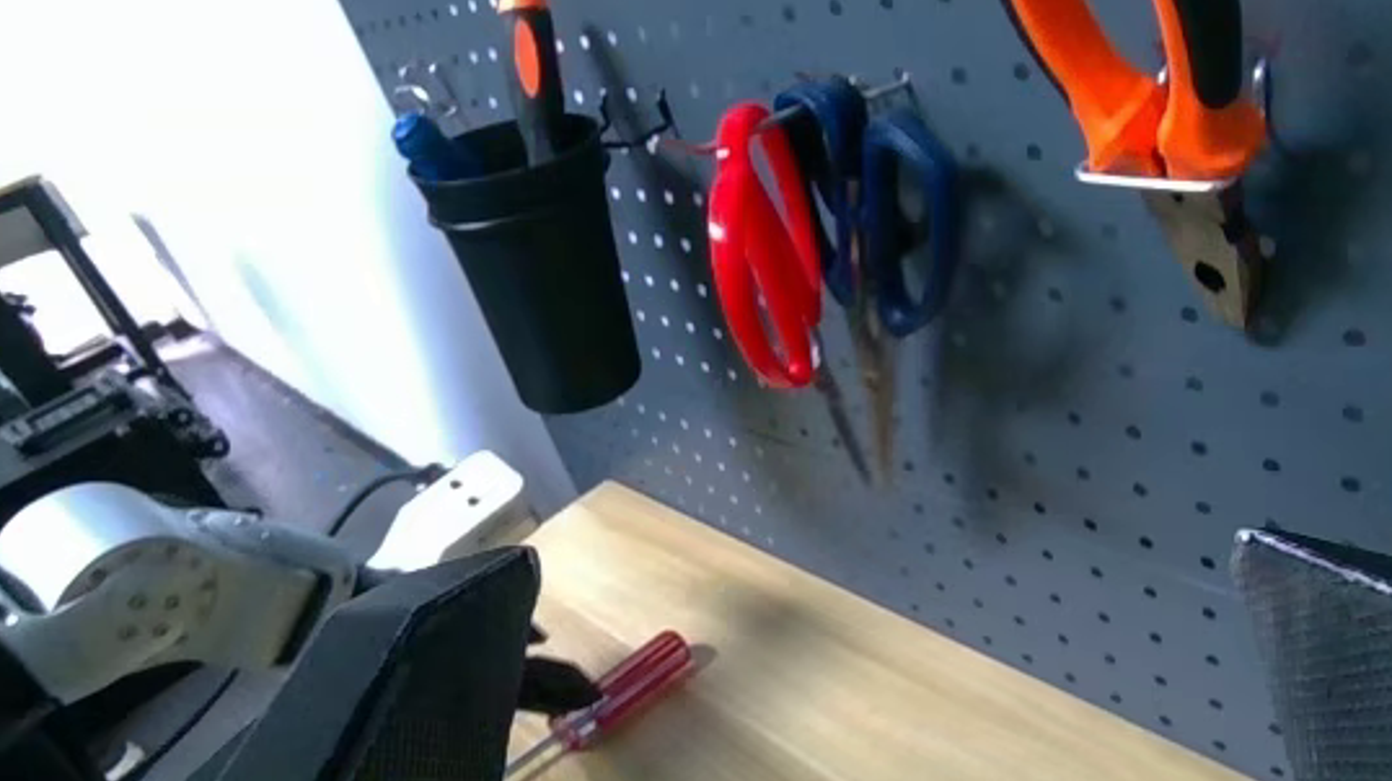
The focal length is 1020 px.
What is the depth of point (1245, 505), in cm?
33.9
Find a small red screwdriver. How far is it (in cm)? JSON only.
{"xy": [663, 660], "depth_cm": 56.5}
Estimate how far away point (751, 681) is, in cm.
55.7
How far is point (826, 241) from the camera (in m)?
0.33
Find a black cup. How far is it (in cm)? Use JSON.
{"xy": [531, 234], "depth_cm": 41.3}
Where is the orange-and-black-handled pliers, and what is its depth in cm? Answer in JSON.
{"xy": [1191, 125], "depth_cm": 22.2}
